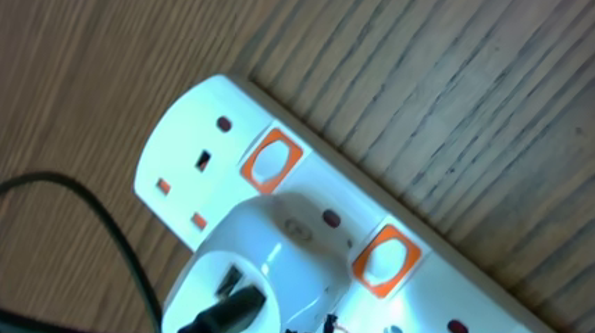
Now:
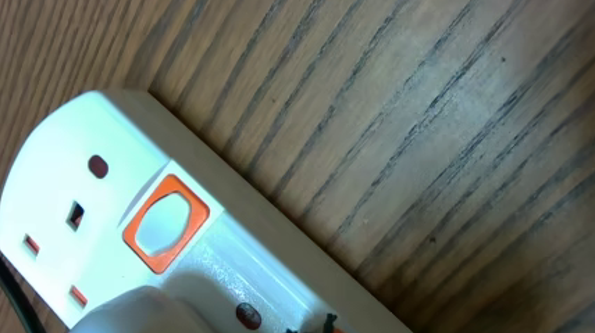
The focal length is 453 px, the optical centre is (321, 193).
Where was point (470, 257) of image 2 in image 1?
[478, 180]
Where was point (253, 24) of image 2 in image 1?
[329, 30]
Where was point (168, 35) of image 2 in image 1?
[266, 39]
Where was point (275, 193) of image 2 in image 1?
[342, 145]
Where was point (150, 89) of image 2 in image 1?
[249, 77]
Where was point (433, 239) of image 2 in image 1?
[452, 170]
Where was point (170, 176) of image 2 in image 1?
[275, 129]
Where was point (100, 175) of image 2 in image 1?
[225, 130]
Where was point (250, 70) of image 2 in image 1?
[326, 61]
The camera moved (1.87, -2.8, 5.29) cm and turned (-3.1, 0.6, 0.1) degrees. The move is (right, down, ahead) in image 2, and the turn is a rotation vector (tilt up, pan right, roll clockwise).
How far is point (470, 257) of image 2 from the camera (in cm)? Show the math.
In image 1: (478, 180)
Lens distortion: small
Without the rotation = (478, 180) rotated by (3.1, -0.6, -0.1) degrees = (473, 155)
Parallax in y = 155 − 257 = -102 px
Pixels from centre = 155 − 193 = -38 px
Depth = (focal length × move down − pixels from centre × move ahead) ÷ parallax = (453 × (-2.8) − (-38) × 5.29) ÷ (-102) = (-1268.4 − (-201.02)) ÷ (-102) = -1067.38 ÷ (-102) = 10.5 cm
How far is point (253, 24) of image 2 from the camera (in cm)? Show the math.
In image 1: (329, 30)
Lens distortion: small
Without the rotation = (329, 30) rotated by (3.1, -0.6, -0.1) degrees = (324, 2)
Parallax in x = 324 − 253 = 71 px
Pixels from centre = 324 − 321 = 3 px
Depth = (focal length × move right − pixels from centre × move ahead) ÷ parallax = (453 × 1.87 − 3 × 5.29) ÷ 71 = (847.11 − 15.87) ÷ 71 = 831.24 ÷ 71 = 11.7 cm
